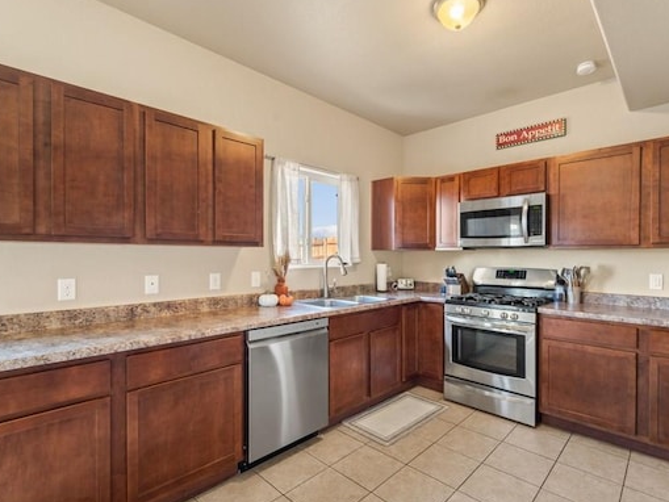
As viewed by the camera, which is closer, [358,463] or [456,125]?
[358,463]

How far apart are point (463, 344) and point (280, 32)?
2.92 m

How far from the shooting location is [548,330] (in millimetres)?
2701

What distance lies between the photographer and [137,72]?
2.49 m

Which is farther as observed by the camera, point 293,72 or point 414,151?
point 414,151

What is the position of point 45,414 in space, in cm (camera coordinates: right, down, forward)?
(-120, 69, 156)

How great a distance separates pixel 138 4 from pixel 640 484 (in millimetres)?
4229

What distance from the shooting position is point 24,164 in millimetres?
1791

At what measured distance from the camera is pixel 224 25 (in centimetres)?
252

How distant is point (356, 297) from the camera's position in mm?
3583

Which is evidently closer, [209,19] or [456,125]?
[209,19]

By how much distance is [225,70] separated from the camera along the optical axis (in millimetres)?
2930

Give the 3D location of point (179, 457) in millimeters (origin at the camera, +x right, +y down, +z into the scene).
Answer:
(-824, 1116, 1955)

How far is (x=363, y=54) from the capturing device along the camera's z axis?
2.77 meters

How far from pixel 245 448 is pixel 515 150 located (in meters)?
3.60

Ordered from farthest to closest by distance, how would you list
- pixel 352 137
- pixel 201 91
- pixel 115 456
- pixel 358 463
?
pixel 352 137, pixel 201 91, pixel 358 463, pixel 115 456

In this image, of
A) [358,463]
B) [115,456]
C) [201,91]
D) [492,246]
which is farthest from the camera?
[492,246]

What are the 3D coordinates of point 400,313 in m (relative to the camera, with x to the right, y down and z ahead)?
(0.65, 0.61, 3.42)

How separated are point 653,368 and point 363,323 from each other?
204 cm

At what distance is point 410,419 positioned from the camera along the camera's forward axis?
9.51 ft

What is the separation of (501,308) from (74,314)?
301 centimetres

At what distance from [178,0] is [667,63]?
3.03m

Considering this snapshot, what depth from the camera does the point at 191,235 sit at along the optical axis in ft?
7.70
